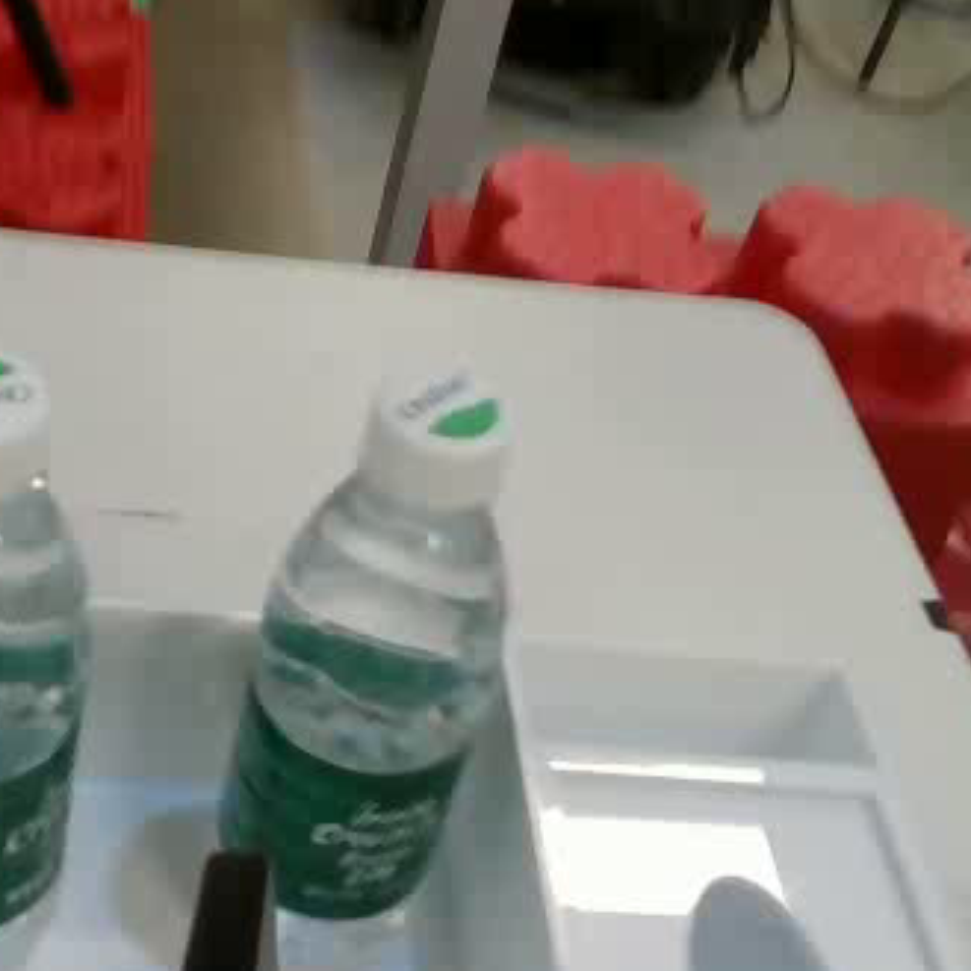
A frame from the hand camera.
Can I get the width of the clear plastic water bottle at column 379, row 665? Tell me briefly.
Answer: Around 6 cm across.
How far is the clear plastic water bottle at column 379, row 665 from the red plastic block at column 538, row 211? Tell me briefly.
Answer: Just about 53 cm.
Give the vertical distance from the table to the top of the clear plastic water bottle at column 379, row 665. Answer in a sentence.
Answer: It reaches 19 cm.
